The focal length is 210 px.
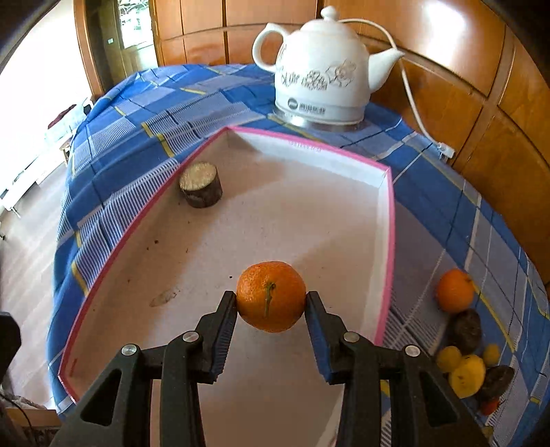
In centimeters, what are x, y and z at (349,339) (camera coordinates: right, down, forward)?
(3.2, 4.1, 7.6)

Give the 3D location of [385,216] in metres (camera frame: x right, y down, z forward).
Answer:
(0.097, -0.020, 0.159)

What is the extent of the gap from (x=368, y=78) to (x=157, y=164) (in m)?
0.31

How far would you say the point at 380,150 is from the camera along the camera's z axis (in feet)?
0.83

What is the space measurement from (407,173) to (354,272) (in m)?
0.18

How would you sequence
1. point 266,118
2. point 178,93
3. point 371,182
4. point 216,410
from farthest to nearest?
point 178,93
point 266,118
point 371,182
point 216,410

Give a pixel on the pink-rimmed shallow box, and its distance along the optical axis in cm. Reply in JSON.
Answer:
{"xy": [387, 261], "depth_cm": 13.0}

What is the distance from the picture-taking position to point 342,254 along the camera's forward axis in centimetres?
16.2

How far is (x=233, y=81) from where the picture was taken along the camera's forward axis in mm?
416

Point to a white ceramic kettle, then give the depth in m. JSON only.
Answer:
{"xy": [320, 69], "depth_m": 0.197}

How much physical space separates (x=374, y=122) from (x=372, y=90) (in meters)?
0.10

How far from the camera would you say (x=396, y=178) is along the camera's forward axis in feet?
0.71

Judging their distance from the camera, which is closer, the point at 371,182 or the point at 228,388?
the point at 228,388

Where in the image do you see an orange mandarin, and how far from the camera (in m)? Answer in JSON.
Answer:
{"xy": [271, 301], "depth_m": 0.106}

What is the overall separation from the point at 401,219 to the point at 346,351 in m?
0.17

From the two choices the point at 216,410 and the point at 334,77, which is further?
the point at 334,77

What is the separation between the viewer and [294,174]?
0.690ft

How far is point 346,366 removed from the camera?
0.07 meters

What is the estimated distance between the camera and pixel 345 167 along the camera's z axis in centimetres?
20.1

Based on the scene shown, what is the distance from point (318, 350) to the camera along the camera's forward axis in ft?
0.27
